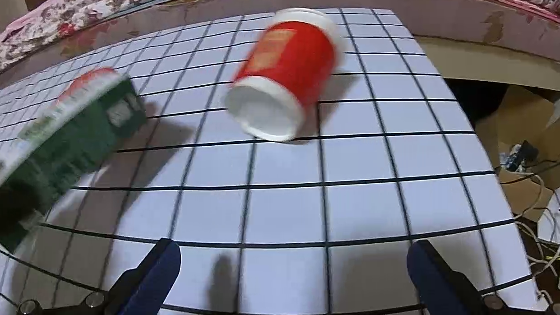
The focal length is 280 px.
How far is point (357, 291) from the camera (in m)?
0.122
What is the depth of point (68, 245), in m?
0.146
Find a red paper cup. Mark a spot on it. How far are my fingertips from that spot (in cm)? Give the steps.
Where the fingertips would meet: pixel (294, 237), depth ≈ 12.9 cm
Red paper cup: pixel (290, 75), depth ≈ 15.7 cm
Ahead = object depth - fingertip depth = 15.7 - 12.9 = 2.8 cm
Right of the fingertips ≈ -0.2 cm
Down from the fingertips ≈ -8.6 cm
Straight-line distance = √(ahead² + right² + down²) = √(2.8² + (-0.2)² + (-8.6)²) = 9.0 cm
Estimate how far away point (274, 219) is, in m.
0.153
